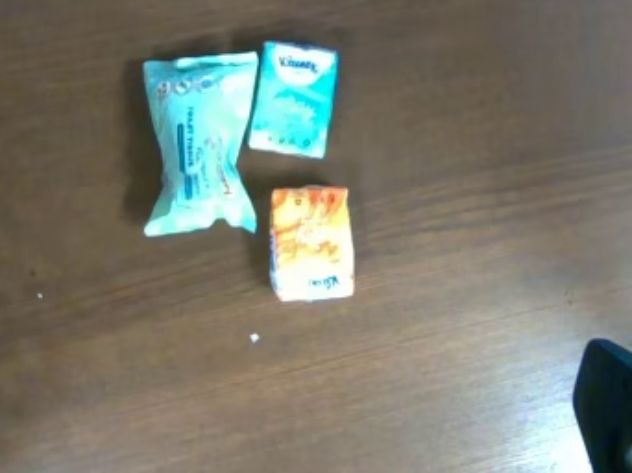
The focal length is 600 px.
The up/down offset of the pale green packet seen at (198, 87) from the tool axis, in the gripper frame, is 5.6 centimeters down.
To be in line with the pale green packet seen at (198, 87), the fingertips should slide 5.7 centimeters to the left.
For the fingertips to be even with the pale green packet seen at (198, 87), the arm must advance 30.7 centimeters.
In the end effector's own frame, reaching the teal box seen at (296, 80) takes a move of 0.7 centimeters to the right, 5.7 centimeters down and 32.4 centimeters forward.
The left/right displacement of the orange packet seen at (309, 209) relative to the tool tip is 1.6 centimeters to the right.
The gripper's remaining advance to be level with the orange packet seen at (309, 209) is 28.1 centimeters.
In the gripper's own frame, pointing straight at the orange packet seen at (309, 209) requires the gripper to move down.
